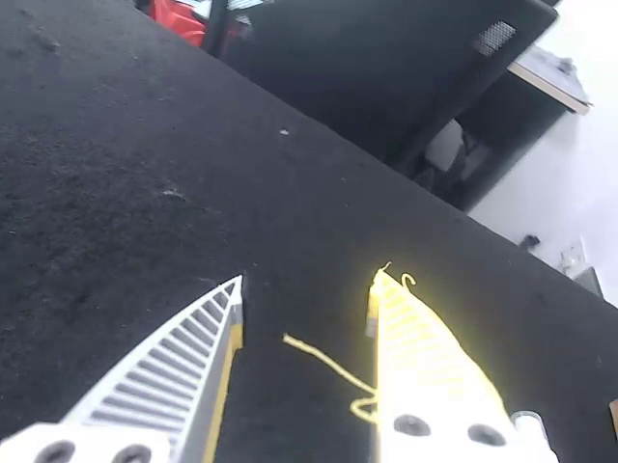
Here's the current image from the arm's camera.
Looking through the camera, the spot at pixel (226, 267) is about 28.2 centimetres away.
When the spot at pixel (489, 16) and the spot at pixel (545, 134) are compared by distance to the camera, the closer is the spot at pixel (489, 16).
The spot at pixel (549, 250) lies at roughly 183.8 centimetres from the camera.
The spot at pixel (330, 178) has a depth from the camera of 40.9 centimetres.
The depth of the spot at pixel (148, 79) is 40.9 centimetres.
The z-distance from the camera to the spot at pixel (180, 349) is 10.2 centimetres.
